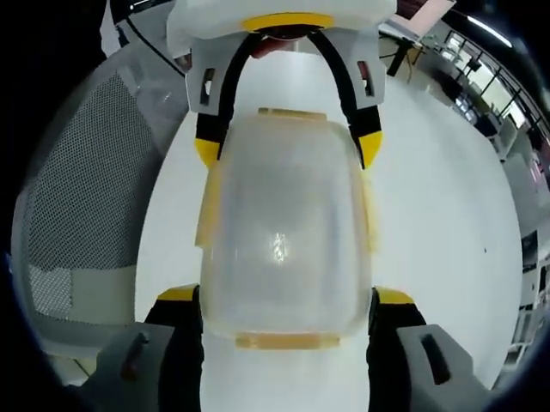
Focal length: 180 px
How far does the point at (434, 206) lie from the point of view of this shot? Round it.
about 21 cm
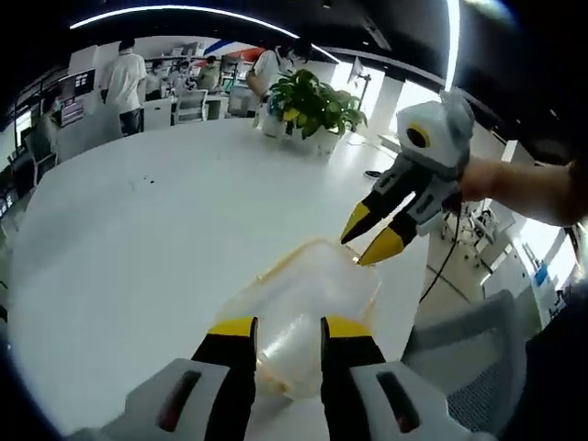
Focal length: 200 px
How far does the point at (391, 313) lie from the point of view of this shot? Round it.
about 26 cm
